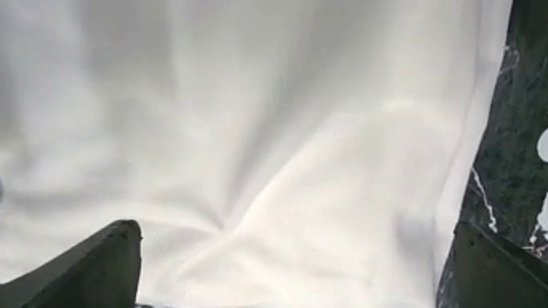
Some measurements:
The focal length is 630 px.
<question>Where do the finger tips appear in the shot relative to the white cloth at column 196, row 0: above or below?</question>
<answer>Below</answer>
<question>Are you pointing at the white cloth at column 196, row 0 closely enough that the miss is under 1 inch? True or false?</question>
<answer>False</answer>
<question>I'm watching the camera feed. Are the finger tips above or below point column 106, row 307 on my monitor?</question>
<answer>Above</answer>
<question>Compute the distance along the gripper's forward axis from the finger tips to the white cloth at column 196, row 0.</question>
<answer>About 59 millimetres</answer>
